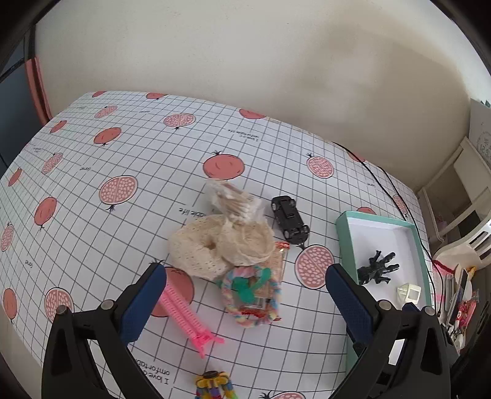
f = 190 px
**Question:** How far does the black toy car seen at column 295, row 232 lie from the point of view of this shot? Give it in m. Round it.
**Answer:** 0.24

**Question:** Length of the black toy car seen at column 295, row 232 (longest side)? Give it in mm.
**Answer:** 74

